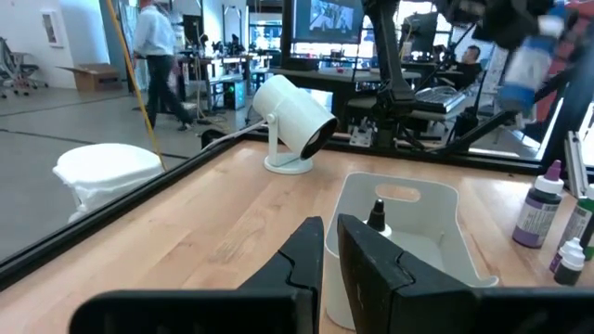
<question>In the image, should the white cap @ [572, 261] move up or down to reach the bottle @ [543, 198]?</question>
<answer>up</answer>
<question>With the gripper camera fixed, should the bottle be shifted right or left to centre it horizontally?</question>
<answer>left</answer>
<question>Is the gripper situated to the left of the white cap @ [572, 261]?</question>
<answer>yep</answer>
